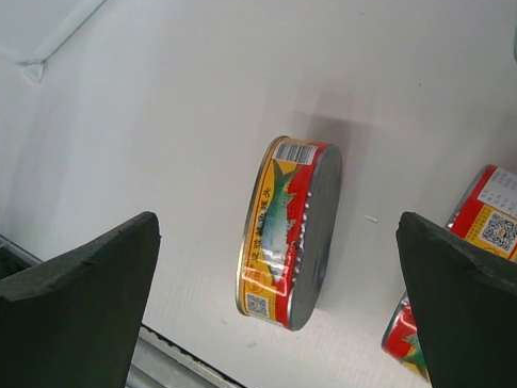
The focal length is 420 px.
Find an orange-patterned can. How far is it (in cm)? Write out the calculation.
Position in the image: (294, 198)
Endpoints: (271, 320), (305, 140)
Span in pixels = √((305 − 271)² + (320 − 140)²) = 183 px
Actual span ≈ 13.4 cm
Distance = focal length × actual span / span in pixels = 420 × 13.4 / 183 = 30.8 cm
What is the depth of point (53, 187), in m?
0.506
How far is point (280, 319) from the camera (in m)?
0.299
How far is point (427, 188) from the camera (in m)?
0.320
